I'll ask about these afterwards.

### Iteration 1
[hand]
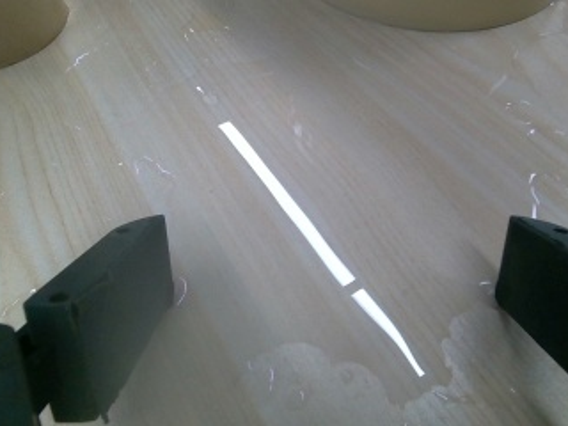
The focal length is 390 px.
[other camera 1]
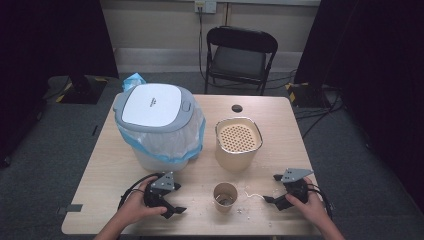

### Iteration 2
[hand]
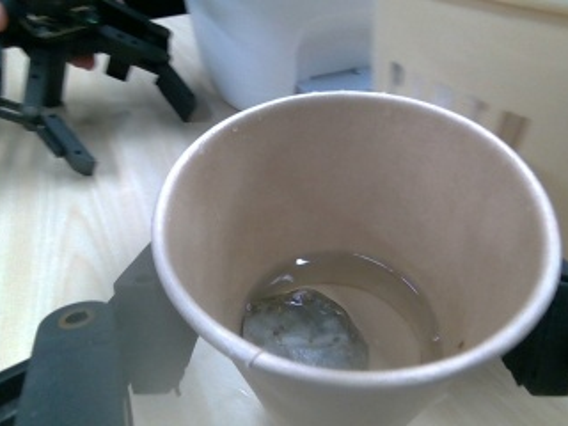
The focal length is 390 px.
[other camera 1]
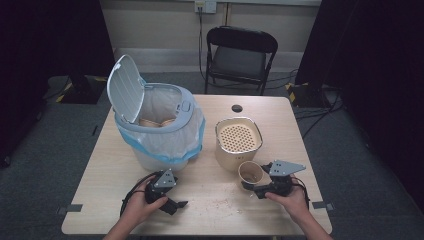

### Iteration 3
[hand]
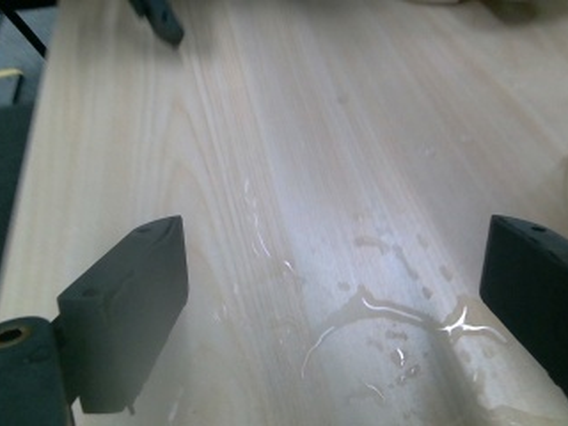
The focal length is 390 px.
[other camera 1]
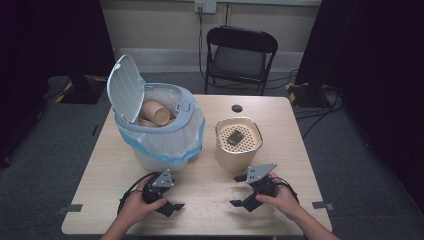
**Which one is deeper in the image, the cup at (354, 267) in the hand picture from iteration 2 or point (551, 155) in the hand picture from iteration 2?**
The cup at (354, 267) in the hand picture from iteration 2

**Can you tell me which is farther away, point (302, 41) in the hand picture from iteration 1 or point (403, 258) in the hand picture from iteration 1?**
Point (302, 41) in the hand picture from iteration 1

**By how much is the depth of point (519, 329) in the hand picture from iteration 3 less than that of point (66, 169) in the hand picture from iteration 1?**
4.7 cm

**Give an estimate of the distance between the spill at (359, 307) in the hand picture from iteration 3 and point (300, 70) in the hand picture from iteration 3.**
About 12.9 cm

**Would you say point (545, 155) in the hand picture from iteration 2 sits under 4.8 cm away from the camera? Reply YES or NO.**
NO

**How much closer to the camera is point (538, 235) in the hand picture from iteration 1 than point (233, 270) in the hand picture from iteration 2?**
3.8 cm

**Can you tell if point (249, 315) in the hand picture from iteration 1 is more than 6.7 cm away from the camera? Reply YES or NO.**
YES

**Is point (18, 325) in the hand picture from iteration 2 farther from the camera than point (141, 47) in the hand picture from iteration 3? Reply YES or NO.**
NO

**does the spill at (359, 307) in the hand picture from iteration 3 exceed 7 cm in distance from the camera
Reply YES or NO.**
YES

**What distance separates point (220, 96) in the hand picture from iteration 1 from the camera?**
About 13.5 cm

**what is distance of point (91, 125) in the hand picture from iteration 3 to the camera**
About 19.3 cm

